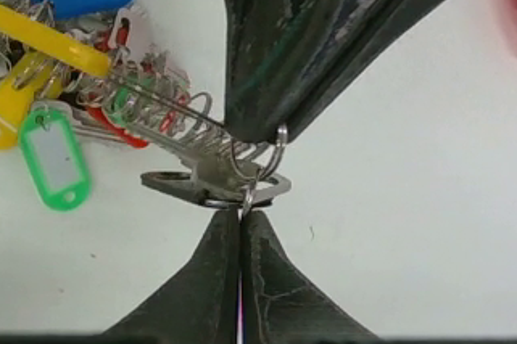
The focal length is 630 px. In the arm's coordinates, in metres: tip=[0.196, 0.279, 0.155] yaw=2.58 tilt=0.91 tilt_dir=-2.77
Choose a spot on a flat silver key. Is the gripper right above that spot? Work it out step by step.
Flat silver key: at (203, 184)
Where the gripper would land: (34, 137)
Offset right in the image ≈ -0.002 m
Offset up in the image ≈ 0.007 m, after correcting for the viewing angle (in raw pixels, the point is below the landing spot)
Image right, in the arm's axes = (cos(yaw), sin(yaw)) = (cos(2.58), sin(2.58)) = (-0.846, 0.533)
Image up, in the arm's axes = (-sin(yaw), cos(yaw)) = (-0.533, -0.846)
Move = offset right × image right + offset up × image up = -0.002 × (-0.846, 0.533) + 0.007 × (-0.533, -0.846) = (-0.002, -0.007) m
New position = tip + move = (0.196, 0.279) + (-0.002, -0.007) = (0.194, 0.272) m
Distance to move = √((-0.002)² + (-0.007)²) = 0.007 m
Lined up (within 0.02 m)? 0.007 < 0.02, so yes
